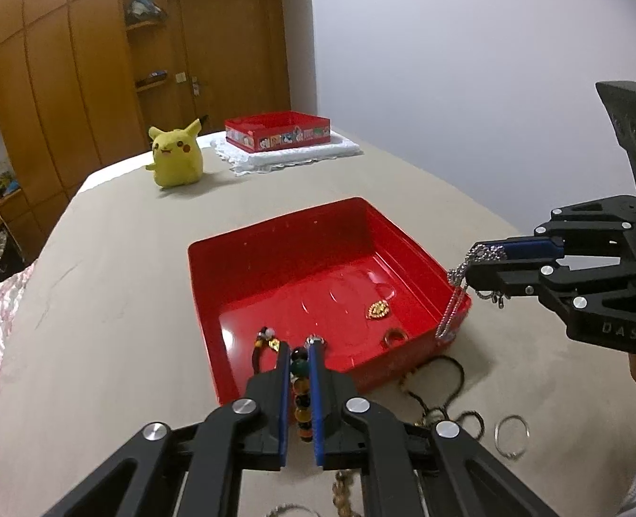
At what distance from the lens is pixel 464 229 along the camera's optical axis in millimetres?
467

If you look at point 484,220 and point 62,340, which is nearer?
point 62,340

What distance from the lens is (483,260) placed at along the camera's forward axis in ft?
0.463

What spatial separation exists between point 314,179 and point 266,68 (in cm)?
228.6

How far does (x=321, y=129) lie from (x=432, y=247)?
1.649 ft

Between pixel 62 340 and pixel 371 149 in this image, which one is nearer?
pixel 62 340

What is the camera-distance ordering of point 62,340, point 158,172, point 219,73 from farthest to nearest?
point 219,73
point 158,172
point 62,340

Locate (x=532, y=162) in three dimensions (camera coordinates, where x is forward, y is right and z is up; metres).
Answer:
(0.797, 0.777, 0.356)

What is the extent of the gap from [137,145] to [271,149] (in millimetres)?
1515

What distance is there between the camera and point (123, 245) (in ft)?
1.474

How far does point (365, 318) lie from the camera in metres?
0.325

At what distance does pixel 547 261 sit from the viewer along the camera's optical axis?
112 millimetres

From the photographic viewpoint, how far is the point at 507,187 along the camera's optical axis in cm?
94.3

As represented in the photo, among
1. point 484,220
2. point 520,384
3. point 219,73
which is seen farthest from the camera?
point 219,73

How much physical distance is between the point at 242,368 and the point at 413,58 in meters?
1.435

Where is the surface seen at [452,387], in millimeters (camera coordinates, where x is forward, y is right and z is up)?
(249, 138, -127)

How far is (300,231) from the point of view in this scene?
393mm

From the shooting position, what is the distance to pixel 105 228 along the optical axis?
0.505 meters

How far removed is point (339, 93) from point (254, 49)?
105.5 centimetres

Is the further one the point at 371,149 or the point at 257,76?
the point at 257,76

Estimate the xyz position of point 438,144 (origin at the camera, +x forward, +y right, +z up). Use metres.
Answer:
(1.202, 0.566, 0.535)

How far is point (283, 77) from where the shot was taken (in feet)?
7.654

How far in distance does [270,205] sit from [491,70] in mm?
997
